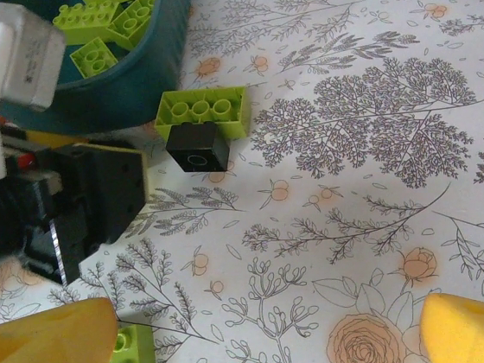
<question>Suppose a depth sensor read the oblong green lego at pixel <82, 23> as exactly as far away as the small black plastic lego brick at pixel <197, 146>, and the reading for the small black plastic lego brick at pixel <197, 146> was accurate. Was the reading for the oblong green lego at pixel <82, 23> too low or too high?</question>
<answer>Too low</answer>
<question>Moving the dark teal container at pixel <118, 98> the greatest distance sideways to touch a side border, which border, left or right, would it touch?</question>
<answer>Right</answer>
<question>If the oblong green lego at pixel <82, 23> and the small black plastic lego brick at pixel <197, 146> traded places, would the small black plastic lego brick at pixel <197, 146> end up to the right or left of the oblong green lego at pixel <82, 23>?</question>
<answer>Left</answer>
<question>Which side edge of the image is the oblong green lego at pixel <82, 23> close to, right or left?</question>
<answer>Left</answer>
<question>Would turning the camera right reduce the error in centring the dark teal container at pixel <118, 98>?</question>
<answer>No</answer>
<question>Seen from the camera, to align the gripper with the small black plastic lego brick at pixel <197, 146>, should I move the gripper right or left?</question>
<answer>Left</answer>
